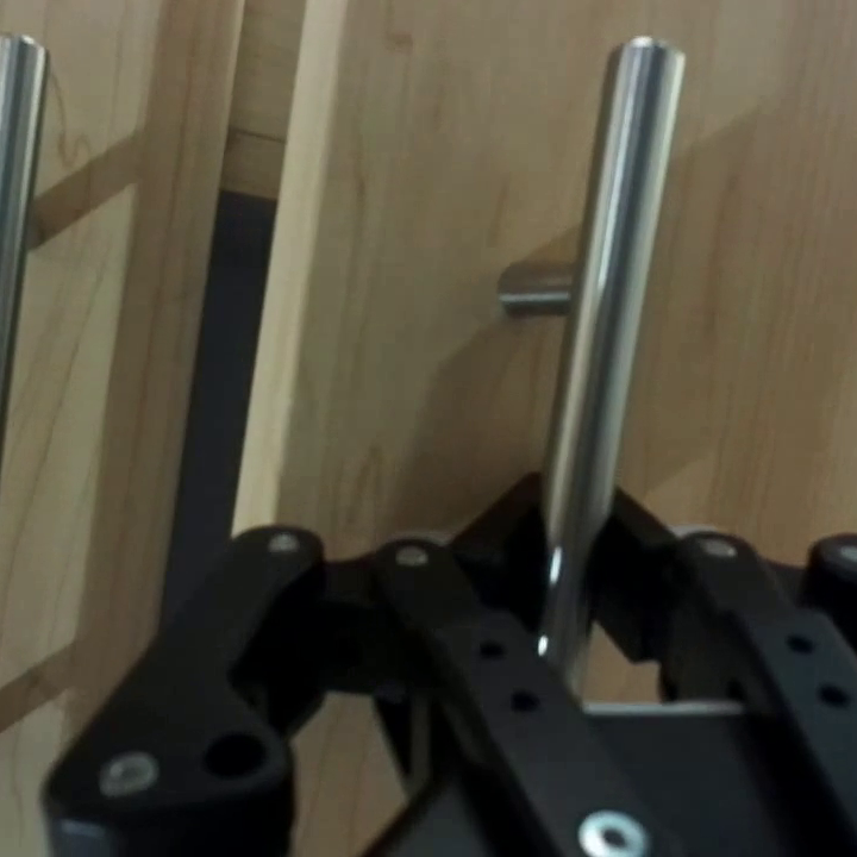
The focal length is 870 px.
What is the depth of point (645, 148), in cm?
13.0
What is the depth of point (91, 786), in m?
0.083
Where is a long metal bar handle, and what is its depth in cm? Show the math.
Location: (640, 97)
Opposite edges: (562, 357), (631, 368)
Span in the image = √((631 − 562)² + (368 − 357)²) = 70 px
Real span ≈ 1.1 cm
Distance = focal length × real span / span in the image = 870 × 1.1 / 70 = 13.7 cm
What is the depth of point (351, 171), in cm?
15.4
